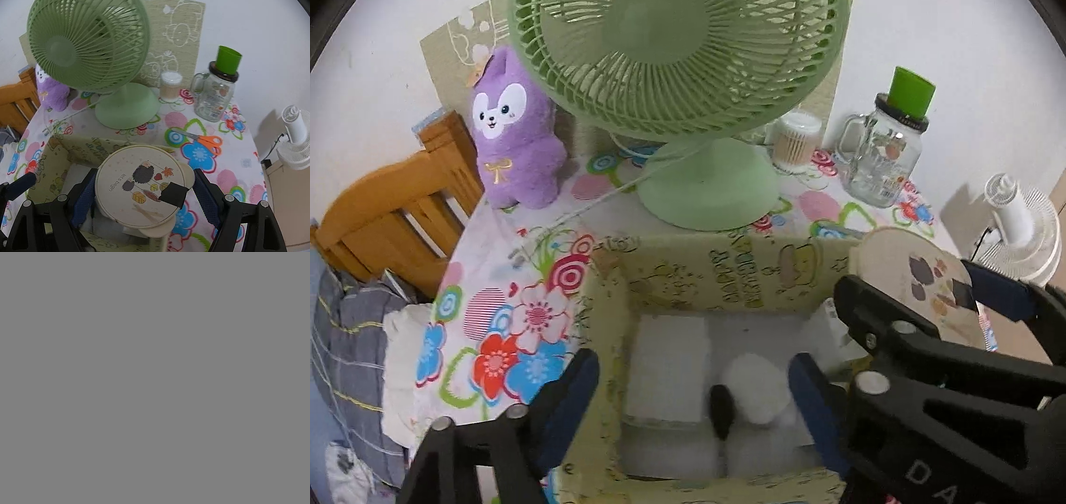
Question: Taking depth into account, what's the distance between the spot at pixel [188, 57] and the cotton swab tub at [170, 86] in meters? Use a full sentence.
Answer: Going straight from the spot at pixel [188, 57] to the cotton swab tub at [170, 86] covers 0.117 metres.

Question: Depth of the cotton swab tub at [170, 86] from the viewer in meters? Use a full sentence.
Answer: The distance from the camera to the cotton swab tub at [170, 86] comes out to 0.333 metres.

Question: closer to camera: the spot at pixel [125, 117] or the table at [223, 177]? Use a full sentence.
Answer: Checking the spot at pixel [125, 117] against the table at [223, 177], the one with less depth is the table at [223, 177].

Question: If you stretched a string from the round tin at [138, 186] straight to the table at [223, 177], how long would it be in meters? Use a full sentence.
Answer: A string stretched from the round tin at [138, 186] to the table at [223, 177] would measure 0.223 metres.

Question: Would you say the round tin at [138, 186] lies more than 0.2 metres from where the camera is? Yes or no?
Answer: No

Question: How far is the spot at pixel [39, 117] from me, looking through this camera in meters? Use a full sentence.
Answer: The spot at pixel [39, 117] appears at a camera distance of 0.332 metres.

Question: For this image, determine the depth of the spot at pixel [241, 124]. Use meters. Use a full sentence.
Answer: From the viewpoint of this photo, the spot at pixel [241, 124] is 0.338 metres away.

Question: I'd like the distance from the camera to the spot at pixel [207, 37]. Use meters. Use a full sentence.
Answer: In this image, the depth of the spot at pixel [207, 37] is roughly 0.294 metres.

